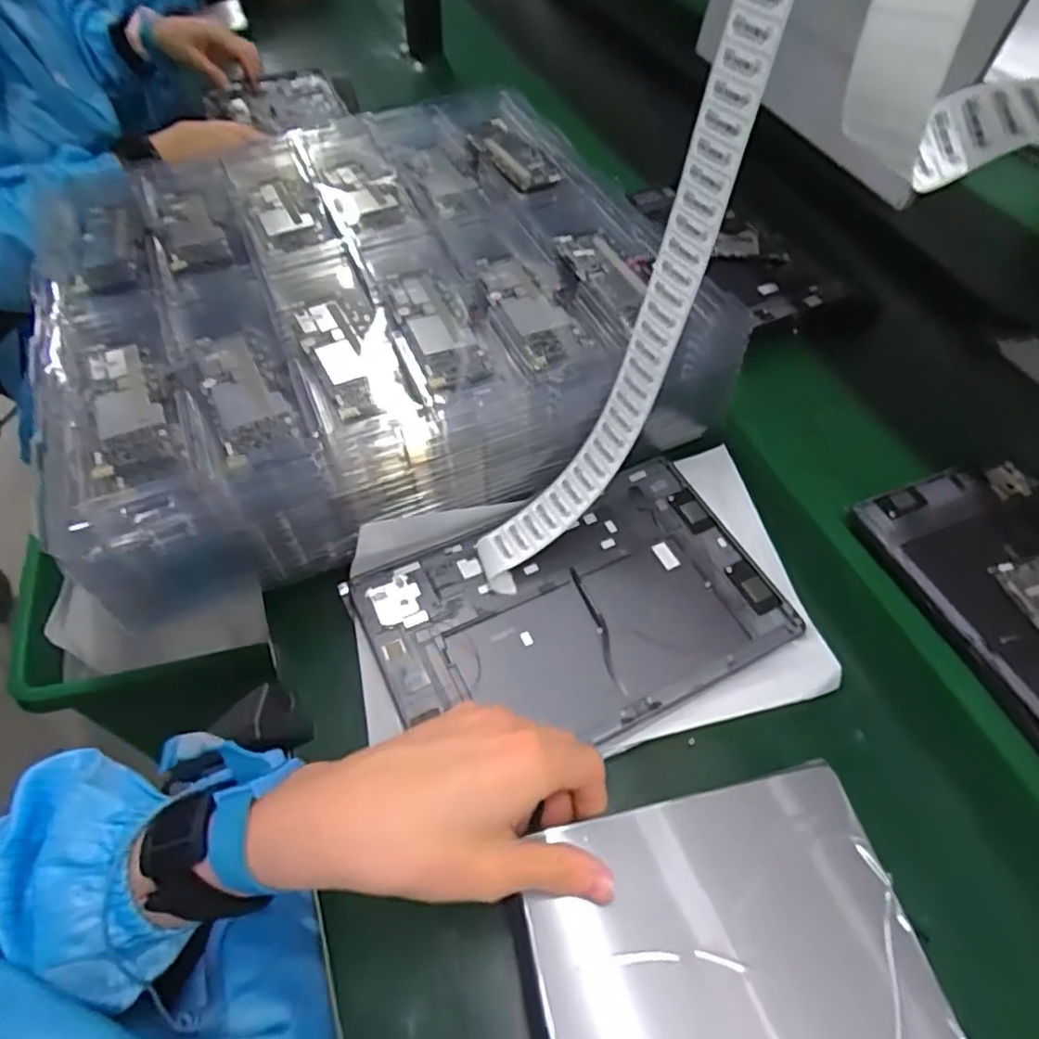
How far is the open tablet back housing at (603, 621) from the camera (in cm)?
44.6
